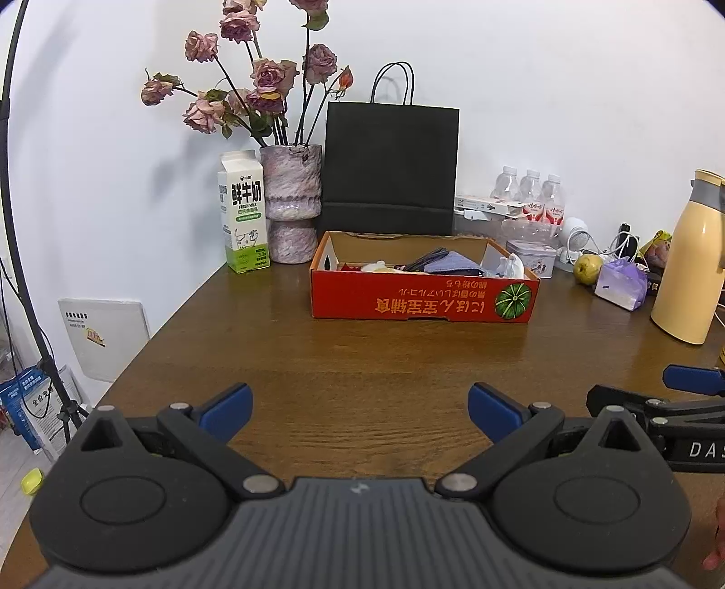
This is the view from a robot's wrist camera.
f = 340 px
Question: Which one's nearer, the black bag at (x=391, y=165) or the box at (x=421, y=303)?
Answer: the box

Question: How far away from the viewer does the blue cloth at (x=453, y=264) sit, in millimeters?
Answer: 527mm

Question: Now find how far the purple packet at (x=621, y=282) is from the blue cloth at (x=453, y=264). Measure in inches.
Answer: 14.5in

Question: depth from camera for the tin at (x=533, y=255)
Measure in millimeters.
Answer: 633mm

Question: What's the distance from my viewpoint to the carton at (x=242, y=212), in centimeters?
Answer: 58.2cm

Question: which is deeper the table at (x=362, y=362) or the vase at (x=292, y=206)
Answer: the vase

